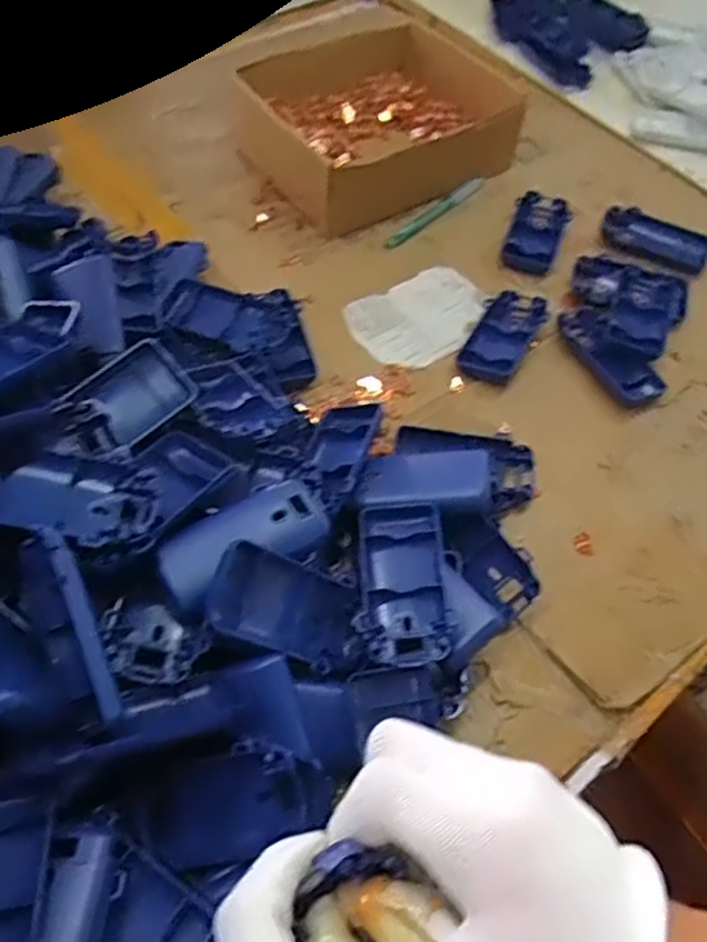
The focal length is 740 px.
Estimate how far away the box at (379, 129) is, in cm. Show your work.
Endpoints: (255, 168), (505, 76)
Real size ≈ 24.6 cm
Size in pixels = √((505 - 255)² + (168 - 76)²) = 266 px
Depth = focal length · real size / size in pixels = 740 · 24.6 / 266 = 68.4 cm
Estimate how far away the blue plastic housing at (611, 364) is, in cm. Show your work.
Endpoints: (568, 310), (653, 402)
Real size ≈ 9.7 cm
Size in pixels = √((653 - 568)² + (402 - 310)²) = 125 px
Depth = focal length · real size / size in pixels = 740 · 9.7 / 125 = 57.4 cm
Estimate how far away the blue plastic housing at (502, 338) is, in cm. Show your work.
Endpoints: (528, 296), (476, 380)
Real size ≈ 7.8 cm
Size in pixels = √((528 - 476)² + (380 - 296)²) = 99 px
Depth = focal length · real size / size in pixels = 740 · 7.8 / 99 = 58.3 cm
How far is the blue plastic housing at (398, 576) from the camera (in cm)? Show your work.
Endpoints: (398, 506), (406, 668)
Real size ≈ 9.1 cm
Size in pixels = √((406 - 398)² + (668 - 506)²) = 162 px
Depth = focal length · real size / size in pixels = 740 · 9.1 / 162 = 41.6 cm
